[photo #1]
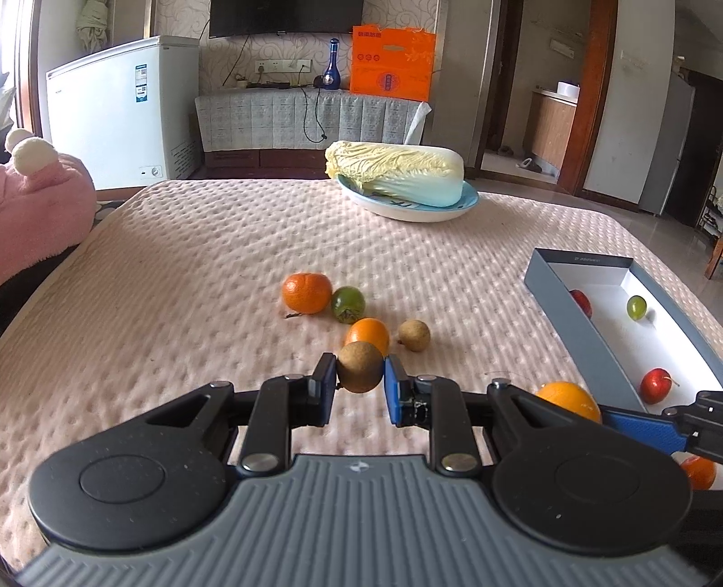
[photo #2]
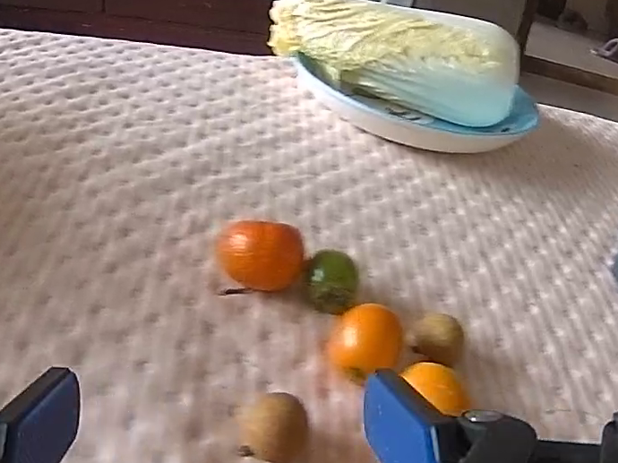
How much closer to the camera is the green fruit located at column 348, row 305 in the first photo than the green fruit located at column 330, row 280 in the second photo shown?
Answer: 4.1 cm
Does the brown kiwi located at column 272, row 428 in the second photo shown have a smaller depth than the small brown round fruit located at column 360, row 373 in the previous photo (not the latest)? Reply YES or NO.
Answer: NO
